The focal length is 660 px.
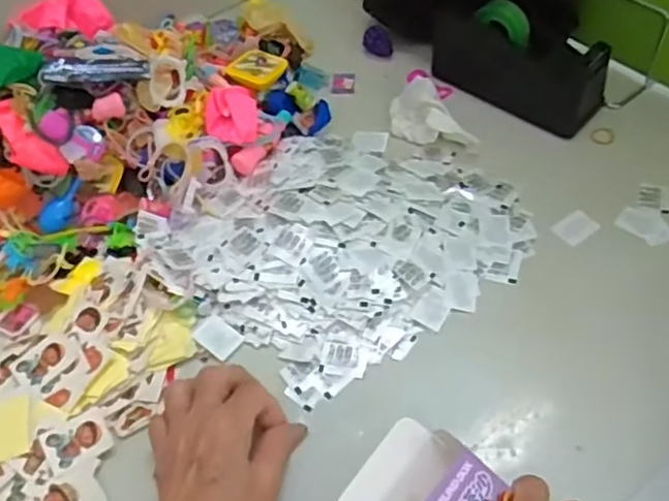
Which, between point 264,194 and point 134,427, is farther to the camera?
point 264,194

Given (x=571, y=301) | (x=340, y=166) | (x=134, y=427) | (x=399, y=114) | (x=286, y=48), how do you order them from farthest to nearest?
(x=286, y=48), (x=399, y=114), (x=340, y=166), (x=571, y=301), (x=134, y=427)

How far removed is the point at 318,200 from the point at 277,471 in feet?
0.69

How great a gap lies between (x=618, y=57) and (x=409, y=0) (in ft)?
0.65

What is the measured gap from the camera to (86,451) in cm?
42.6

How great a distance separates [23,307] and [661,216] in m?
0.49

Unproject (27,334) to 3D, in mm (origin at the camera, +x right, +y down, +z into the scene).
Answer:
(-217, 59, 467)

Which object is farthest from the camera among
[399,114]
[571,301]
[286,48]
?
[286,48]

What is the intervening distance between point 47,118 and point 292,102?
207mm

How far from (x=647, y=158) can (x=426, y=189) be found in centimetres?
19.0

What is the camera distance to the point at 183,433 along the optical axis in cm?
37.7

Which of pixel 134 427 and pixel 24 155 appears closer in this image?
pixel 134 427

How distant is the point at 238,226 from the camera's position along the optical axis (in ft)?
1.66

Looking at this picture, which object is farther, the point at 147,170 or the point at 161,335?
the point at 147,170

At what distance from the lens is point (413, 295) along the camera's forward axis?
0.48m

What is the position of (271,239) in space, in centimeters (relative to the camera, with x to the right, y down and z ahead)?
(-4.7, -0.9, 49.4)

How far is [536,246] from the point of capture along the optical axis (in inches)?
19.94

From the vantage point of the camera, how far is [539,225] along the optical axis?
0.52 metres

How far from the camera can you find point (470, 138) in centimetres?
57.5

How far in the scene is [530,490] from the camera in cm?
34.9

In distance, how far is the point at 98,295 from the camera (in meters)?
0.48

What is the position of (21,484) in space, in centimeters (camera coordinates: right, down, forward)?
(-19.7, 14.8, 41.6)

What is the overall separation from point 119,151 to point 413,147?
24.8 centimetres
